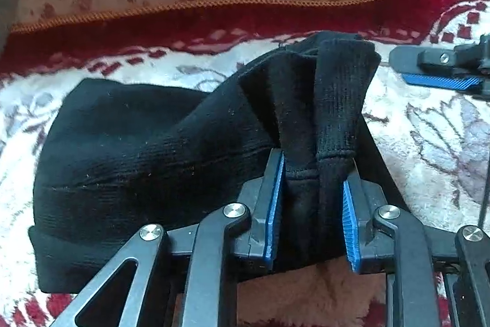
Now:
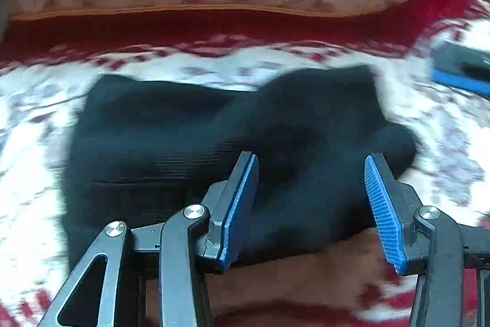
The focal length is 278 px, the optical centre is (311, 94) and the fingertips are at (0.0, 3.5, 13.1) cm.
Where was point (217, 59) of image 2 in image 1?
[215, 56]
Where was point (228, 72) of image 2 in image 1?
[223, 69]
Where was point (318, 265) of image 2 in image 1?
[316, 279]
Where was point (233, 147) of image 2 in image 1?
[206, 148]
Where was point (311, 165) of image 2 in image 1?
[302, 167]
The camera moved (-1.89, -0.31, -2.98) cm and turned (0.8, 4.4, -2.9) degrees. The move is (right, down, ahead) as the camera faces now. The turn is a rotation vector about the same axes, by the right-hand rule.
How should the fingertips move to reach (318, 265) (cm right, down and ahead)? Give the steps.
Match in image 1: (316, 279)
Lens distortion: noticeable, but triangulation still works here
With the camera's turn undone = (316, 279) rotated by (-0.8, -4.4, 2.9) degrees = (285, 285)
Shift in x = 285 - 318 = -33 px
Pixels from centre = 285 - 311 = -26 px
Depth = (focal length × move right - pixels from centre × move ahead) / shift = (278 × (-1.89) - (-26) × (-2.98)) / (-33) = (-525.42 - 77.48) / (-33) = -602.9 / (-33) = 18.3 cm
Right of the camera ≈ 0.6 cm
Down from the camera ≈ 13.0 cm
From the fingertips = (right, down, depth) - fingertips = (0.6, 13.0, 18.3) - (0.0, 3.5, 13.1) = (0.6, 9.5, 5.2) cm
Between the fingers? no
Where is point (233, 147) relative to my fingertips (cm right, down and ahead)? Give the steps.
Match in image 1: (206, 148)
Lens distortion: small
With the camera's turn undone = (206, 148) rotated by (-0.8, -4.4, 2.9) degrees = (178, 148)
Shift in x = 178 - 233 = -55 px
Pixels from centre = 178 - 311 = -133 px
Depth = (focal length × move right - pixels from centre × move ahead) / shift = (278 × (-1.89) - (-133) × (-2.98)) / (-55) = (-525.42 - 396.34) / (-55) = -921.76 / (-55) = 16.8 cm
Right of the camera ≈ -4.9 cm
Down from the camera ≈ 3.3 cm
From the fingertips = (right, down, depth) - fingertips = (-4.9, 3.3, 16.8) - (0.0, 3.5, 13.1) = (-4.9, -0.2, 3.7) cm
Between the fingers? no
